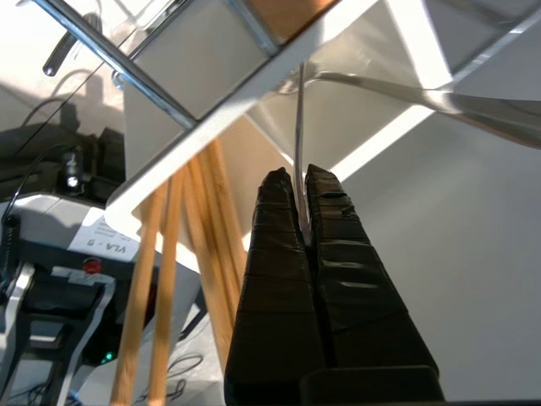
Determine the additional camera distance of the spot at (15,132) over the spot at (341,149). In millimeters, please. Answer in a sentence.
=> With the spot at (341,149) set to zero depth, the spot at (15,132) sits at 492 millimetres.
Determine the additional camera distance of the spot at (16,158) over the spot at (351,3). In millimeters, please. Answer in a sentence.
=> With the spot at (351,3) set to zero depth, the spot at (16,158) sits at 506 millimetres.
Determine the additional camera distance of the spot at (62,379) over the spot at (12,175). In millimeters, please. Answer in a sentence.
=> With the spot at (12,175) set to zero depth, the spot at (62,379) sits at 174 millimetres.
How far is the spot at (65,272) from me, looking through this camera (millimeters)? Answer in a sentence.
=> Looking through the camera, the spot at (65,272) is about 642 millimetres away.
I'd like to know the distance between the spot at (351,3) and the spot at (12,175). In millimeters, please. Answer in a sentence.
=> The distance separating the spot at (351,3) and the spot at (12,175) is roughly 584 millimetres.
